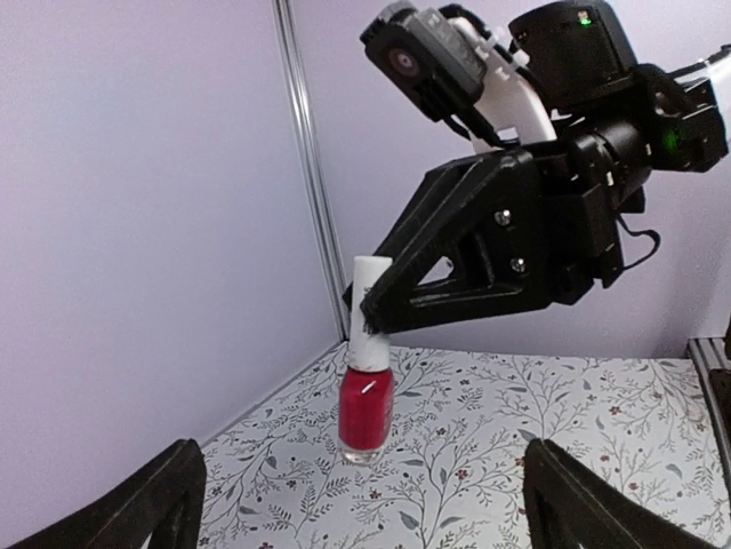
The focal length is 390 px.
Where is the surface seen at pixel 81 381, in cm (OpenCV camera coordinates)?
(-37.9, 15.1, 41.9)

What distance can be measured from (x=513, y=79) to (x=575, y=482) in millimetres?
148

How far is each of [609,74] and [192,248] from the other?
23.34 inches

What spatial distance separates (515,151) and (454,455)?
424mm

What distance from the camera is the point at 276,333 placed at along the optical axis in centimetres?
74.0

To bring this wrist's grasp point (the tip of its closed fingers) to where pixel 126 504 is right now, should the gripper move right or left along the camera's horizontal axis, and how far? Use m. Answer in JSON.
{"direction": "left", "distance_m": 0.047}

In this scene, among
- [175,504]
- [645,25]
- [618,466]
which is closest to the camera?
[175,504]

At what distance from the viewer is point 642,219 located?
52.4 centimetres

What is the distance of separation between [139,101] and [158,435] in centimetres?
51.5

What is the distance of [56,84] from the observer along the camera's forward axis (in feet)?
1.244

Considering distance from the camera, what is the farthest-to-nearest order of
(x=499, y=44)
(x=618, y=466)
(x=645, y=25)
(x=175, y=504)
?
(x=645, y=25)
(x=618, y=466)
(x=499, y=44)
(x=175, y=504)

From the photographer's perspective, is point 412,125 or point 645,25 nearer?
point 645,25

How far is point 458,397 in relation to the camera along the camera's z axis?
57.2cm

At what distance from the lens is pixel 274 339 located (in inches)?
28.97

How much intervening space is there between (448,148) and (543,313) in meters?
0.349

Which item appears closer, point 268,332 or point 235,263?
point 235,263

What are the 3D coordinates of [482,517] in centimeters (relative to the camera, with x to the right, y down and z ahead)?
(12.8, 26.3, 34.3)

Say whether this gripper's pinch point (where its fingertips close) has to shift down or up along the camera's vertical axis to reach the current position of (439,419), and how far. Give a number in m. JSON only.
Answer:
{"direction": "down", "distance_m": 0.164}

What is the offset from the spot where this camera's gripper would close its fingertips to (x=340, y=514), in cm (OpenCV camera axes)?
(-2.4, 22.9, 29.4)

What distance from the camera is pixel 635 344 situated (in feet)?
1.909

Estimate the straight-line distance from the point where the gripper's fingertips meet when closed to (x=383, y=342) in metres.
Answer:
0.058

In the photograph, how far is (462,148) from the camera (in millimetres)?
653

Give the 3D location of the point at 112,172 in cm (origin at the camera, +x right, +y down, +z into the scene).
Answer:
(-35.6, -13.9, 46.8)

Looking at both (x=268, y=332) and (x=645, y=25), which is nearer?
(x=645, y=25)

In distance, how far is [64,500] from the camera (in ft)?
1.191

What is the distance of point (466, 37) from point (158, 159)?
53.6cm

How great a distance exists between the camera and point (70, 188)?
415 millimetres
